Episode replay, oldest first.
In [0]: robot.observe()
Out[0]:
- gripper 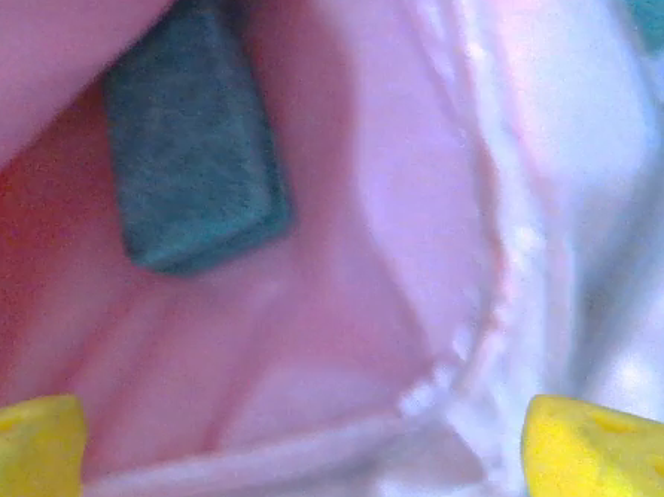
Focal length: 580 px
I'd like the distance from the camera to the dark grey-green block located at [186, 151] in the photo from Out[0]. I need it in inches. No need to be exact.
Along the camera's viewing axis, the dark grey-green block located at [186, 151] in the photo from Out[0] is 9 inches out.
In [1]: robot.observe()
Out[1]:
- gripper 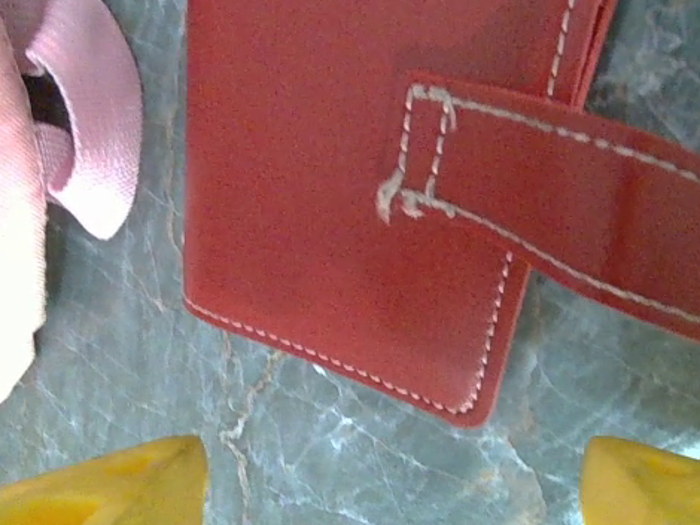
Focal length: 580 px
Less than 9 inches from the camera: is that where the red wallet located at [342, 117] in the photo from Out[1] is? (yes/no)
yes
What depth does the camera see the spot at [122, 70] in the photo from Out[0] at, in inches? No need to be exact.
The range from the camera to the spot at [122, 70] in the photo from Out[0] is 10 inches.
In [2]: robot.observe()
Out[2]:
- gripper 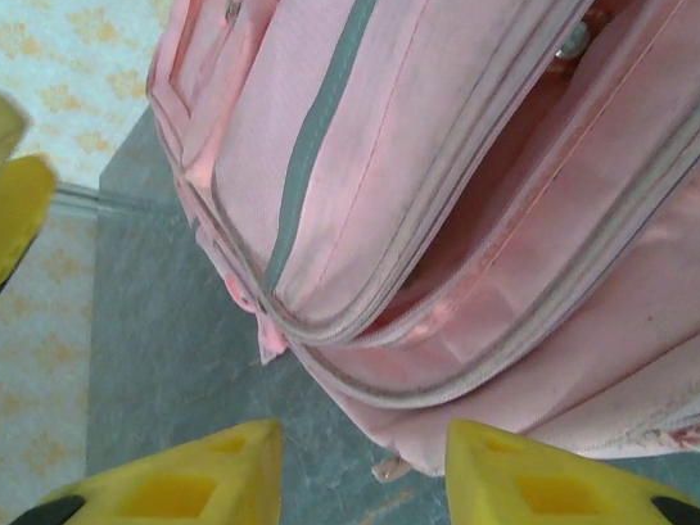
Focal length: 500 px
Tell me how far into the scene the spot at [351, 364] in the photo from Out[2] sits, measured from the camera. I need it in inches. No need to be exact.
The depth of the spot at [351, 364] in the photo from Out[2] is 8 inches.
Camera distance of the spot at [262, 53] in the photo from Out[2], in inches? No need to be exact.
The distance from the camera to the spot at [262, 53] in the photo from Out[2] is 9 inches.
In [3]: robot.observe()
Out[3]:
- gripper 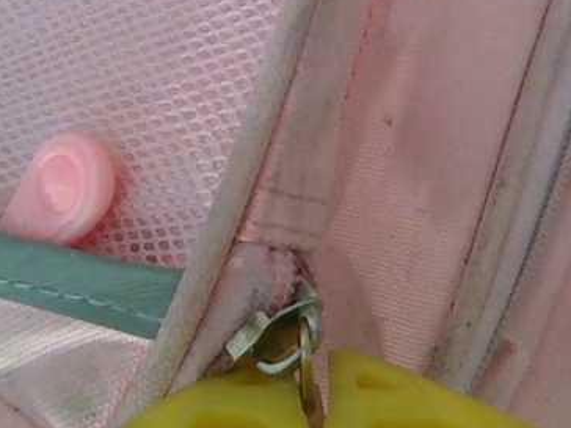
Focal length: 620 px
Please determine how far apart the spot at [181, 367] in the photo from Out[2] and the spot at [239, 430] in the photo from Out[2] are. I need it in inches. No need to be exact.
A straight line from the spot at [181, 367] in the photo from Out[2] to the spot at [239, 430] in the photo from Out[2] would be 17 inches long.
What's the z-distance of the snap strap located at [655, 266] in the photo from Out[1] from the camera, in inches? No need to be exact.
In camera coordinates, the snap strap located at [655, 266] in the photo from Out[1] has a depth of 3 inches.
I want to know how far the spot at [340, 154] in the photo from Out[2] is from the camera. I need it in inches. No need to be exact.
In camera coordinates, the spot at [340, 154] in the photo from Out[2] has a depth of 6 inches.
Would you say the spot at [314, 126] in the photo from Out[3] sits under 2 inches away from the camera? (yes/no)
no
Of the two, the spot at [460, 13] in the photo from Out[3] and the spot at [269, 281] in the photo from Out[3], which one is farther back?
Of the pair the spot at [460, 13] in the photo from Out[3] and the spot at [269, 281] in the photo from Out[3], the one farther out is the spot at [460, 13] in the photo from Out[3].
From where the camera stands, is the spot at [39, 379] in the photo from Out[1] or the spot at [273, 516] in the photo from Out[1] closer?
Depth-wise, of the spot at [39, 379] in the photo from Out[1] and the spot at [273, 516] in the photo from Out[1], the nearer is the spot at [273, 516] in the photo from Out[1].
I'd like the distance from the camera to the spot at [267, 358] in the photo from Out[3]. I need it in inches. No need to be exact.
From where the picture was taken, the spot at [267, 358] in the photo from Out[3] is about 3 inches away.
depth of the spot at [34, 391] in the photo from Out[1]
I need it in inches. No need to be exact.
The z-distance from the camera to the spot at [34, 391] in the photo from Out[1] is 9 inches.
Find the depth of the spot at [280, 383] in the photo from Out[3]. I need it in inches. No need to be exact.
The camera's distance to the spot at [280, 383] in the photo from Out[3] comes out to 3 inches.
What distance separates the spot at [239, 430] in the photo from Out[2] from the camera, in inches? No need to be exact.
The camera sees the spot at [239, 430] in the photo from Out[2] at a depth of 3 inches.
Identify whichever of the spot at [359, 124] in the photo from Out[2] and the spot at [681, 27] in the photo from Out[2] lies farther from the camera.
Looking at the spot at [359, 124] in the photo from Out[2] and the spot at [681, 27] in the photo from Out[2], the one further back is the spot at [359, 124] in the photo from Out[2].
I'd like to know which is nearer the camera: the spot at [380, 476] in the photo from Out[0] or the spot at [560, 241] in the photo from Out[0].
In the comparison between the spot at [380, 476] in the photo from Out[0] and the spot at [560, 241] in the photo from Out[0], the closer to the camera is the spot at [560, 241] in the photo from Out[0].
